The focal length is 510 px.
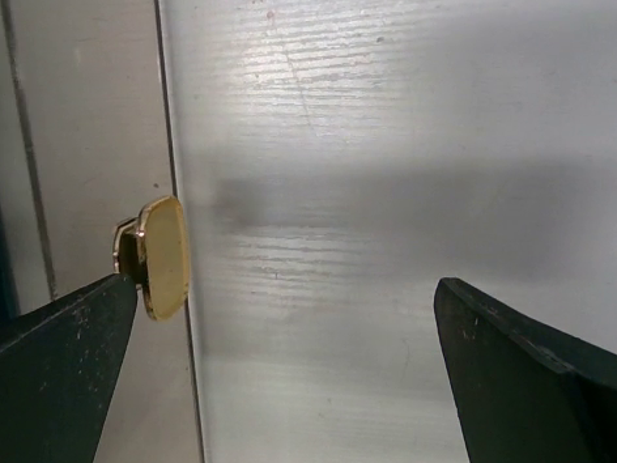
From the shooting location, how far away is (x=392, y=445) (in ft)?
0.71

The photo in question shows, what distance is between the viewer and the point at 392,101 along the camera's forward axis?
17.5 centimetres

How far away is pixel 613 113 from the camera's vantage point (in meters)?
0.16

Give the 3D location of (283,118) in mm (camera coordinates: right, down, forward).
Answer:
(-9, -41, 185)

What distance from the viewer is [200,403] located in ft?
0.75

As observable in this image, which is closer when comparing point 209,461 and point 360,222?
point 360,222

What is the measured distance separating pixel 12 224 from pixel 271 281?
11.9 centimetres

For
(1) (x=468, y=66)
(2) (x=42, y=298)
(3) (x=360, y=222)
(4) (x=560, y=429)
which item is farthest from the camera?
(2) (x=42, y=298)

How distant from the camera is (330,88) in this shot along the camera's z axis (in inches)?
7.02

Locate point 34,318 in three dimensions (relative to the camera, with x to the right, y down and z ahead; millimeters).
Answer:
(-57, 18, 105)

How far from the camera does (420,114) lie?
17.5 cm

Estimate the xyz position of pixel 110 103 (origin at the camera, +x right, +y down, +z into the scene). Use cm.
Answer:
(-7.7, -4.9, 19.7)

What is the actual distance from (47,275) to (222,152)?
0.10m

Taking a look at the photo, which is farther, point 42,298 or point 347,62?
point 42,298

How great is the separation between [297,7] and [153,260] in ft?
0.32

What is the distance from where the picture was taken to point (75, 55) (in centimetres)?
19.4

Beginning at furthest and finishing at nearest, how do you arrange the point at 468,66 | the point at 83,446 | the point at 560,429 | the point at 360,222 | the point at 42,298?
the point at 42,298 → the point at 360,222 → the point at 468,66 → the point at 83,446 → the point at 560,429

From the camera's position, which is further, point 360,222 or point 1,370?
point 360,222

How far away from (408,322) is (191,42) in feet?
0.43

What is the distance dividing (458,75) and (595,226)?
70mm

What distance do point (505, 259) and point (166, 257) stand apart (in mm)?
118

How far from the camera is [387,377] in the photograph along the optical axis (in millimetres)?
207

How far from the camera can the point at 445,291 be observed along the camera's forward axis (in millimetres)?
144
